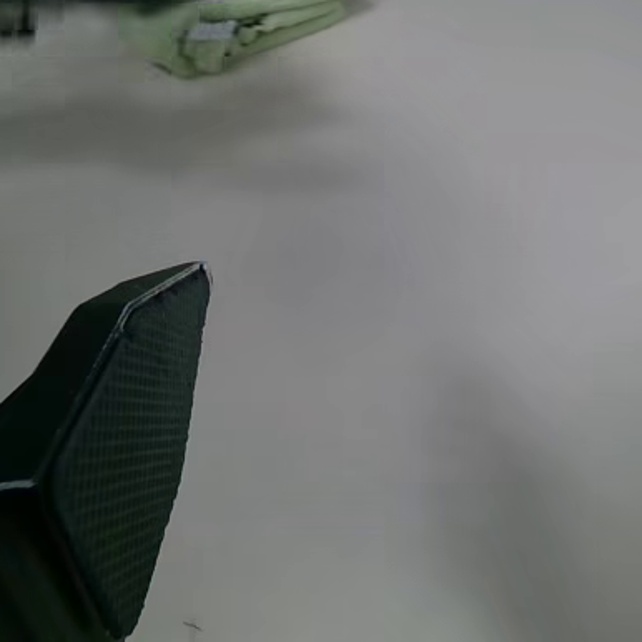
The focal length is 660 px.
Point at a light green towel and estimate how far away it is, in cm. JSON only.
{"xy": [205, 35], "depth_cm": 42.1}
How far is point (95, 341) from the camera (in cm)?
6.9
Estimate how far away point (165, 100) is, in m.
0.42
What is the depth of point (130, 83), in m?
0.44
